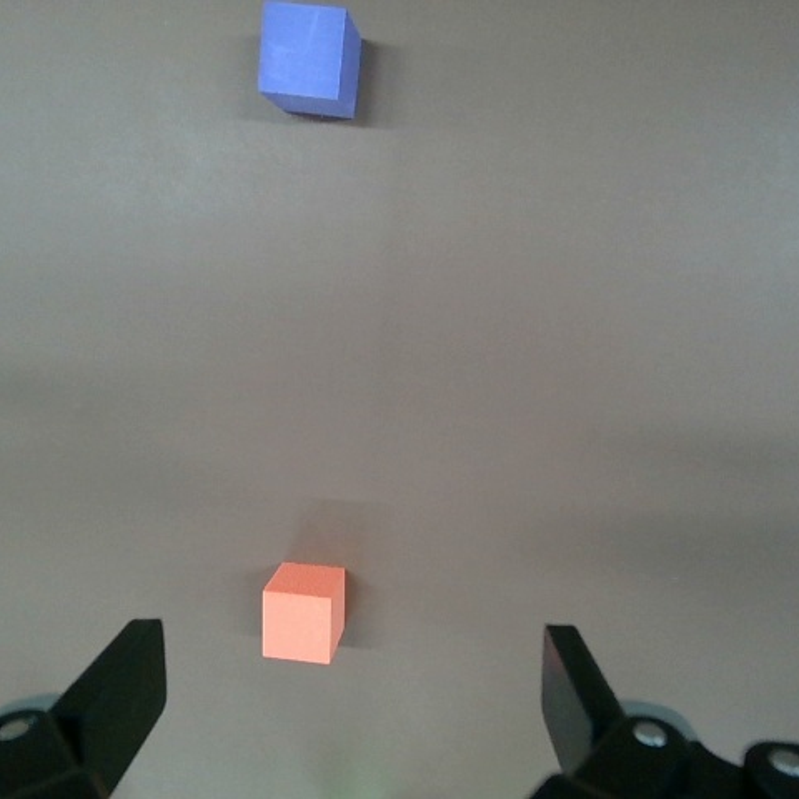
[request] What width must the gripper clear to close on the orange block near column 305, row 613?
[A] 4.5 inches
[B] 3.0 inches
[C] 6.7 inches
[reply] [B] 3.0 inches
[request] Give an estimate of the distance between the orange block near column 305, row 613 and the purple block near column 308, row 59.
[A] 32.8 inches
[B] 17.0 inches
[reply] [B] 17.0 inches
[request] Depth check: which is nearer the camera, the purple block near column 308, row 59 or the orange block near column 305, row 613?
[A] the purple block
[B] the orange block
[reply] [A] the purple block
